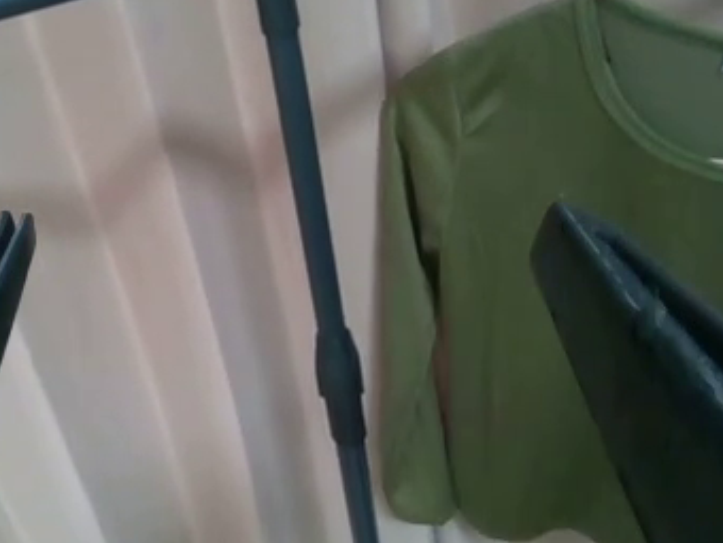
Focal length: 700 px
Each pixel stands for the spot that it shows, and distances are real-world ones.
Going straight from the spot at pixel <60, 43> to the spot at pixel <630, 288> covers 53.6 centimetres.
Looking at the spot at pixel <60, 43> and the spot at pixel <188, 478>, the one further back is the spot at pixel <188, 478>.
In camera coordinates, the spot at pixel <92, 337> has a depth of 65.8 centimetres.
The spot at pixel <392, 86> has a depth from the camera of 63.5 centimetres.
